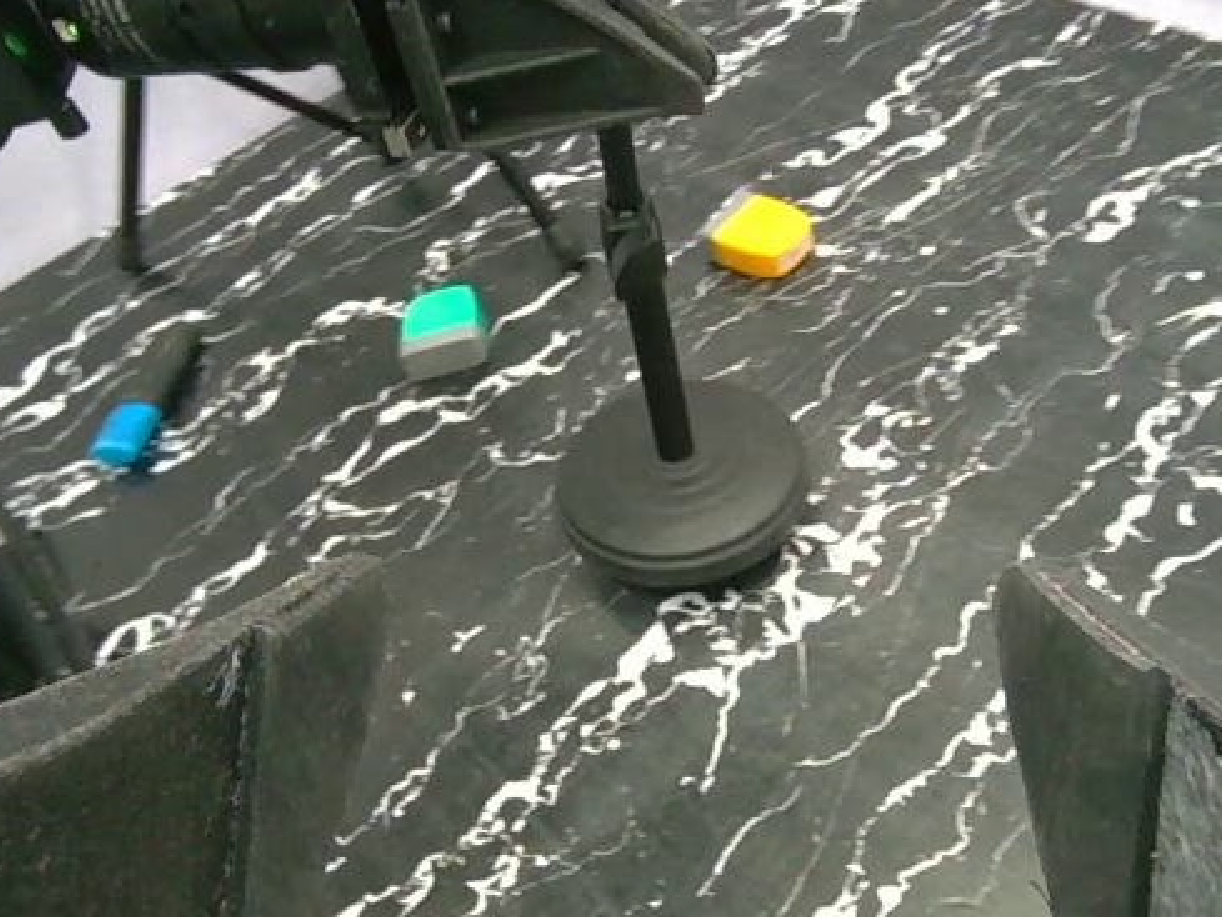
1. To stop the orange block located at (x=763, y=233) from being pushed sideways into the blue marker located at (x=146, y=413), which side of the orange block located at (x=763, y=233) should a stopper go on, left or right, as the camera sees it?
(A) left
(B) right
A
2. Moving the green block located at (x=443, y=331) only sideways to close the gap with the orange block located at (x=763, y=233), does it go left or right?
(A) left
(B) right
B
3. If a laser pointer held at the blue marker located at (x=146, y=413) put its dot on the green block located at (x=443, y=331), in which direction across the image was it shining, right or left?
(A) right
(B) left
A
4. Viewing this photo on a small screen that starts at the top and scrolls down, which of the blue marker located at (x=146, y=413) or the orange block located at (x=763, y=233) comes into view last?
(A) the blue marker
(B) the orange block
A
